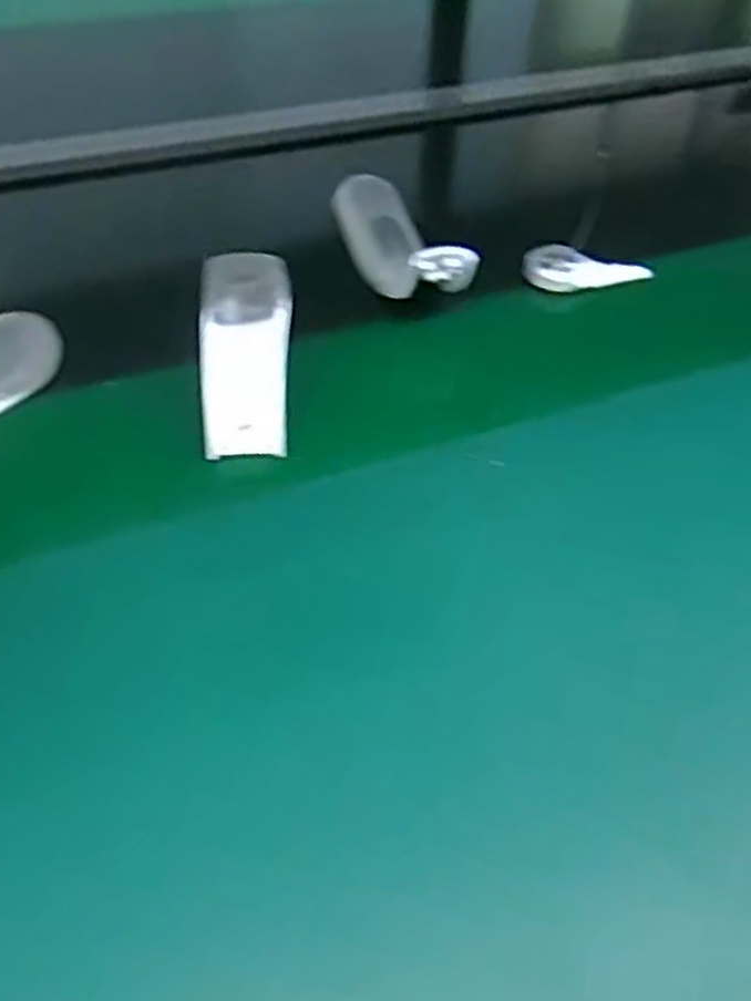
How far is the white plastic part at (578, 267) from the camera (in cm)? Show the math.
Edge pixels: (525, 254), (649, 279)
Actual span ≈ 9.9 cm
Span in pixels = √((649 - 525)² + (279 - 254)²) = 126 px
Focal length ≈ 870 px
Depth = focal length · actual span / span in pixels = 870 · 9.9 / 126 = 68.4 cm
